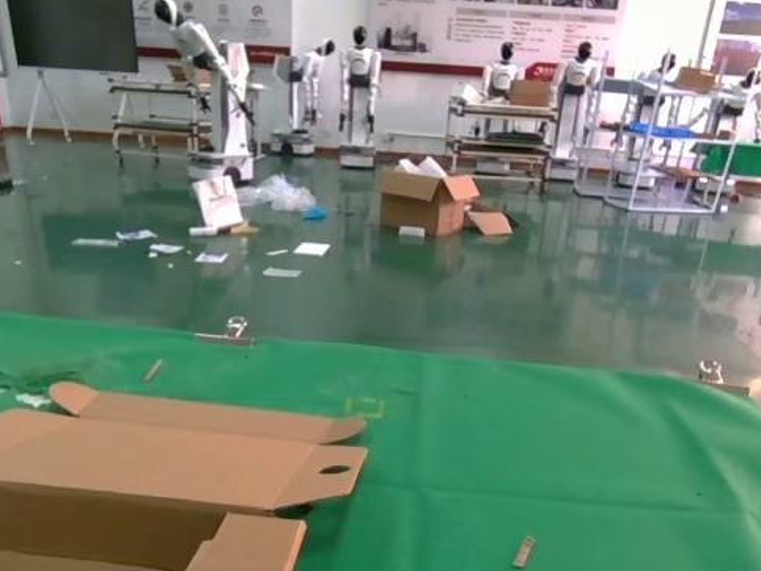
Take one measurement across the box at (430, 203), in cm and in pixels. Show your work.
Physical size ≈ 57.5 cm
Endpoints: (380, 198), (465, 207)
Size in pixels = √((465 − 380)² + (207 − 198)²) = 85 px
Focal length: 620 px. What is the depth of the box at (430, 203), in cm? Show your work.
Distance = focal length × physical size ÷ size in pixels = 620 × 57.5 ÷ 85 = 419.4 cm
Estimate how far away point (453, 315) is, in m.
2.932
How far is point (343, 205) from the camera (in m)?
4.622
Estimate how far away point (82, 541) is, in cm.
41.3
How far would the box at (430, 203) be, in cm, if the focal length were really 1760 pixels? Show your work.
Distance = focal length × physical size ÷ size in pixels = 1760 × 57.5 ÷ 85 = 1190.6 cm
